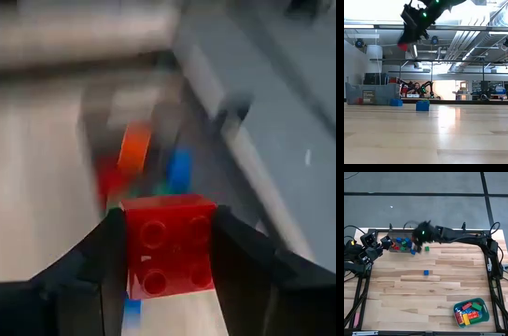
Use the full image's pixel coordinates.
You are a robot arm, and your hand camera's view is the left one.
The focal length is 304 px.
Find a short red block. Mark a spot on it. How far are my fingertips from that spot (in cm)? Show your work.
Where the fingertips would meet: pixel (171, 220), depth: about 10.9 cm
Short red block: pixel (170, 245), depth: about 9.6 cm
Forward = object depth - fingertip depth = 9.6 - 10.9 = -1.3 cm
Right of the fingertips: about -0.2 cm
Down from the fingertips: about 0.6 cm
Straight-line distance = sqrt(forward^2 + right^2 + down^2) = sqrt((-1.3)^2 + (-0.2)^2 + 0.6^2) = 1.4 cm
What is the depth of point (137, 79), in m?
0.382
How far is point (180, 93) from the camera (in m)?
0.382
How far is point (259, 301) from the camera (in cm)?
6.6
